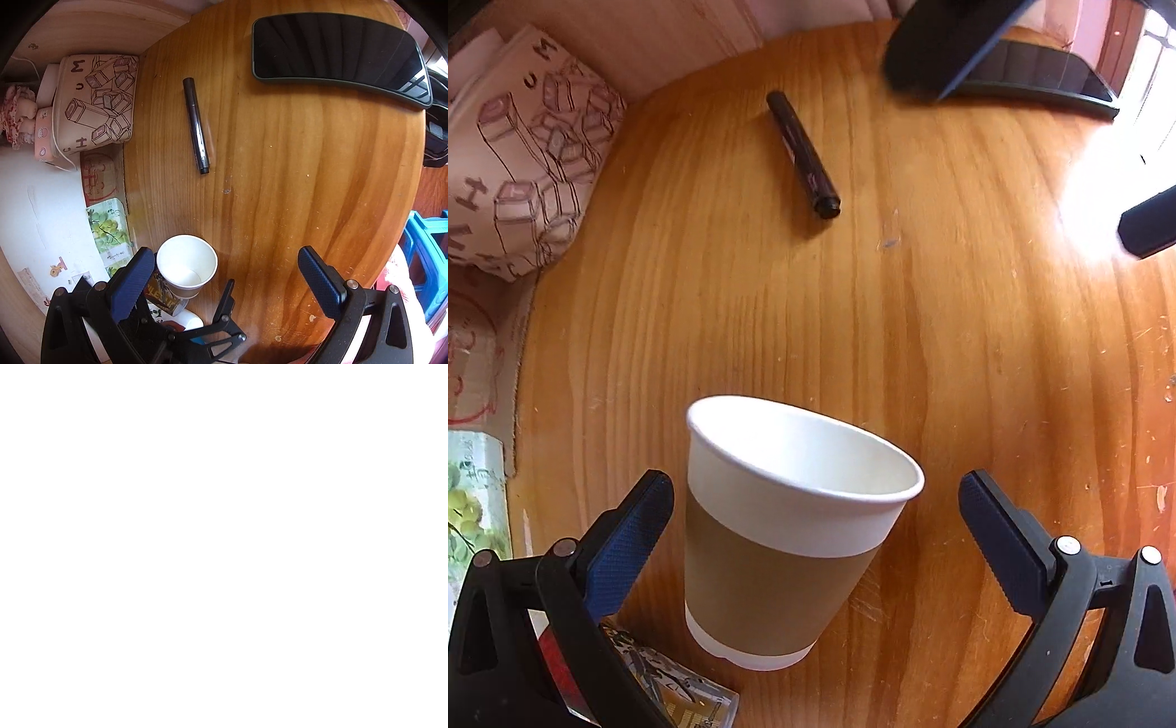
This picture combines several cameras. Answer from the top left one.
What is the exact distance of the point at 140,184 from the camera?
0.293 meters

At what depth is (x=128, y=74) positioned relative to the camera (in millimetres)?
220

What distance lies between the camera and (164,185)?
24.1 centimetres

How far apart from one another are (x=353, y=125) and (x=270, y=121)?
2.64 inches

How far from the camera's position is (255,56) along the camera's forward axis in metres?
0.103

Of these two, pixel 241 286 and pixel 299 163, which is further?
pixel 241 286

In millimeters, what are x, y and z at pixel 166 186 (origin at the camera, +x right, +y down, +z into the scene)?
(-87, -15, 240)

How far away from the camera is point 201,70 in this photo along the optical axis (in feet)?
0.500

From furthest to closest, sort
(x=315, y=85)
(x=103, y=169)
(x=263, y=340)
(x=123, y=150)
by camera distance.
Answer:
1. (x=103, y=169)
2. (x=123, y=150)
3. (x=263, y=340)
4. (x=315, y=85)

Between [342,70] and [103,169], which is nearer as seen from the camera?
[342,70]

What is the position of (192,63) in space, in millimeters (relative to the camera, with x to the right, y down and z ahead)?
(-40, -159, 156)

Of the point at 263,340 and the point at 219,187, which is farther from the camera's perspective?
the point at 263,340

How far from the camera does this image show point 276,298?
6.63 inches

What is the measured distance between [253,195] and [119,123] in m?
0.271

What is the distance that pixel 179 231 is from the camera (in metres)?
0.246

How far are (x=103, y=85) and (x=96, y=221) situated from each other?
34.3 cm

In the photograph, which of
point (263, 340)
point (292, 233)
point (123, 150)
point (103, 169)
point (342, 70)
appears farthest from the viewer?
point (103, 169)

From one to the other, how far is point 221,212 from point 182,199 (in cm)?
6.5

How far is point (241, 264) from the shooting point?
188mm

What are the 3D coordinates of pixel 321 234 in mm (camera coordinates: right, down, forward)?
(78, 30, 125)

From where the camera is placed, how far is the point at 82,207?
0.330 m

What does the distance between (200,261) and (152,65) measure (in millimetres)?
305

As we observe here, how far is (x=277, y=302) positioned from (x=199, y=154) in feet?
0.612
